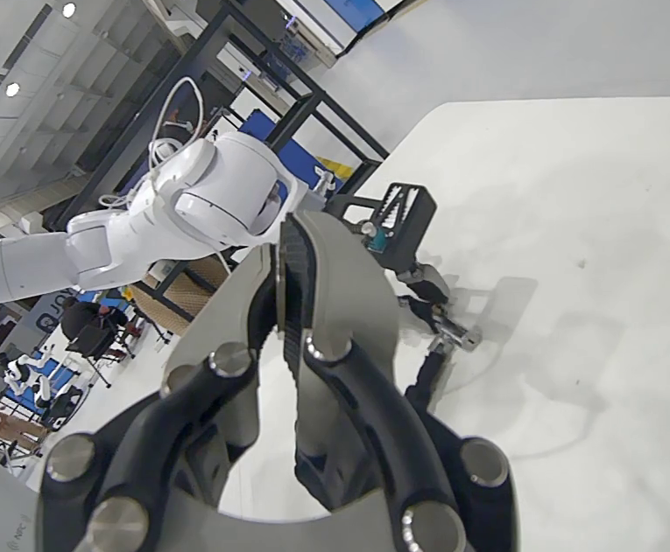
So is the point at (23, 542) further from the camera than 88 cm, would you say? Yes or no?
no
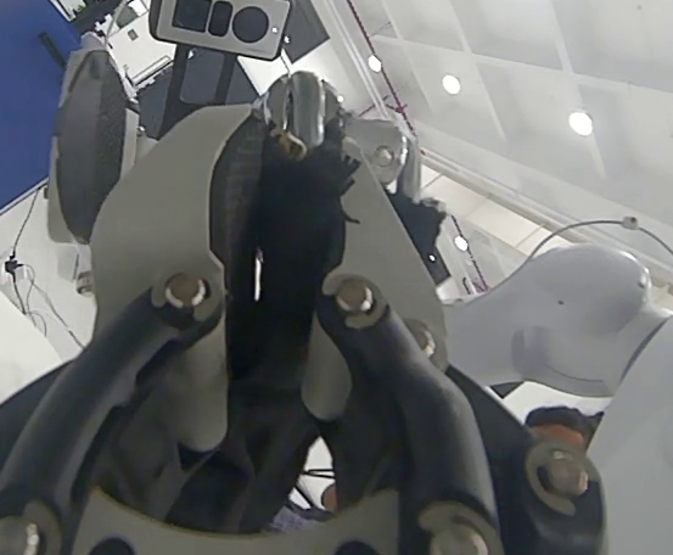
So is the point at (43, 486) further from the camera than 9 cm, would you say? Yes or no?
no
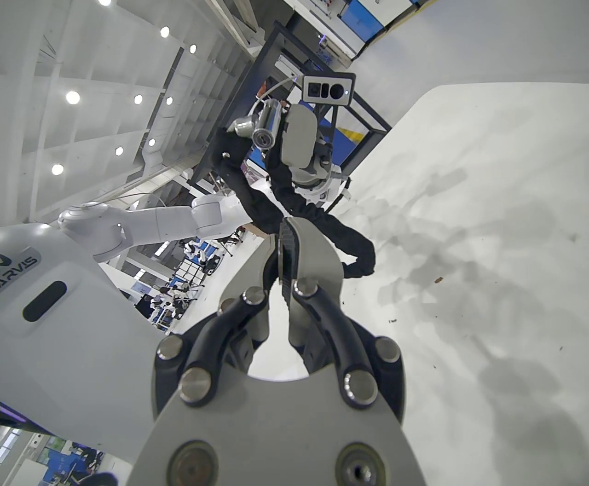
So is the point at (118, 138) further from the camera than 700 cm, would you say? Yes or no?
no
